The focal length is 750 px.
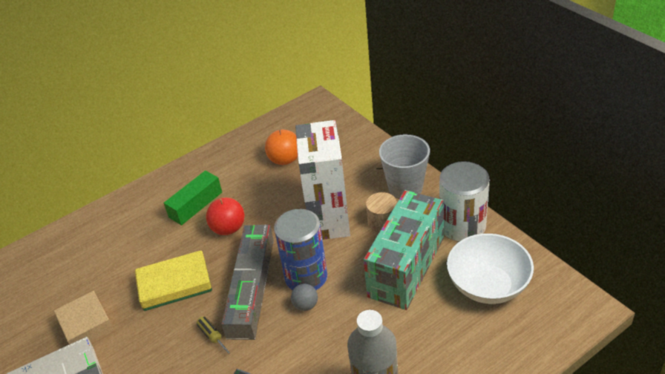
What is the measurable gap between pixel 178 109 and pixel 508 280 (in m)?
1.691

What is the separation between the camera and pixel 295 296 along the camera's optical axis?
42.75 inches

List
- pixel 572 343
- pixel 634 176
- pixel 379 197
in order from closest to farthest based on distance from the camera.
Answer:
1. pixel 572 343
2. pixel 634 176
3. pixel 379 197

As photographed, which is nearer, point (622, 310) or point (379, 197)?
point (622, 310)

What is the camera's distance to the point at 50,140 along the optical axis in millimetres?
2489

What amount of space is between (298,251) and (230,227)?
0.185m

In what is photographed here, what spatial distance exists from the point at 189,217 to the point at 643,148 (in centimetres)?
72.6

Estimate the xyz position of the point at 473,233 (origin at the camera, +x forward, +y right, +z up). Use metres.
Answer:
(1.160, 0.219, -0.072)

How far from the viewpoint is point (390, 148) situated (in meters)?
1.253

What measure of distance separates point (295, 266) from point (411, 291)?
0.173m

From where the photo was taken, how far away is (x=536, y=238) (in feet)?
4.579

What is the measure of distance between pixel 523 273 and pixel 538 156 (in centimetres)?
26.8

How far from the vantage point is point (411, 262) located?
41.19 inches

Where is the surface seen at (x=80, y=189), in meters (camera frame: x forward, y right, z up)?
(2.294, -0.774, -0.008)

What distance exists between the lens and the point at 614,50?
3.395ft

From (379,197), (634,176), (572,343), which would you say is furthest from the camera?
(379,197)

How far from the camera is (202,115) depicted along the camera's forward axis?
2.513m

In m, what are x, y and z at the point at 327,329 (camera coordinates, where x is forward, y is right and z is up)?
(1.080, -0.007, -0.205)

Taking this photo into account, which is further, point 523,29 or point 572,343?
point 523,29

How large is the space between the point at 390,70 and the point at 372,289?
594 millimetres

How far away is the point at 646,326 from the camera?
1258 millimetres

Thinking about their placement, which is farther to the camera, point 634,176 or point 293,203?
point 293,203

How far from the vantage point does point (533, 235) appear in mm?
1401
